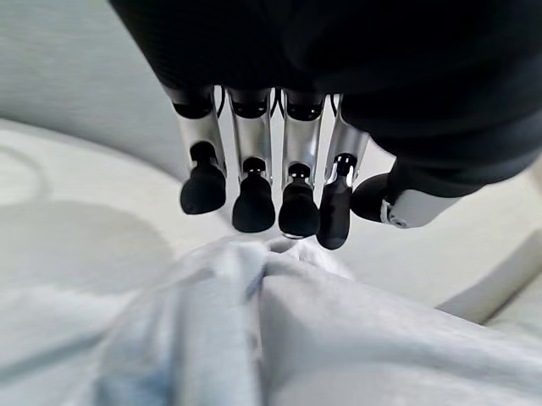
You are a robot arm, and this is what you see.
Operator: How far back from the lens is the spot at pixel (508, 171), in centimetres? Leave out the unit.
Robot: 6.2
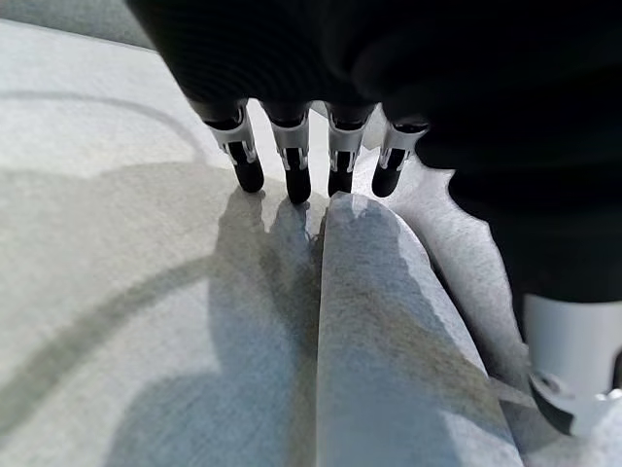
Operator: How far back from the lens is the spot at pixel (391, 180), in centimetres? Leave out the unit.
Robot: 15.0
